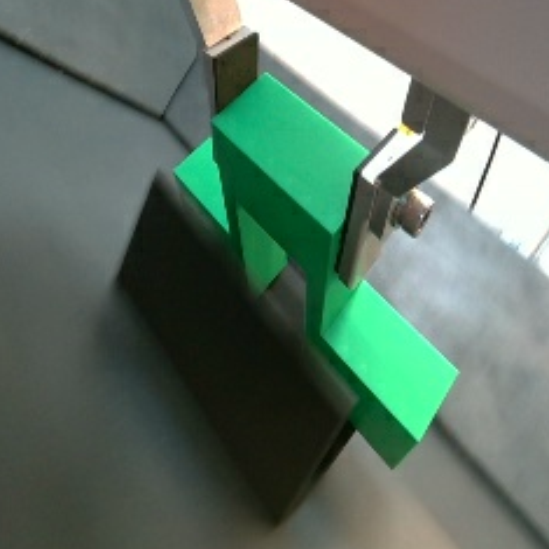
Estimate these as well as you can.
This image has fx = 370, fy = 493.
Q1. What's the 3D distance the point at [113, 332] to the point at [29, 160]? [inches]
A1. 4.7 in

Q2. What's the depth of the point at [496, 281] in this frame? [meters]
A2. 0.383 m

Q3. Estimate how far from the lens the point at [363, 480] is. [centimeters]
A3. 19.6 cm

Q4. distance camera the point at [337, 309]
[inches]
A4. 6.3 in

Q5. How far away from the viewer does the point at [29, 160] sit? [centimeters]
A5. 21.4 cm

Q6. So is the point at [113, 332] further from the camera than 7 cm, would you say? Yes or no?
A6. Yes

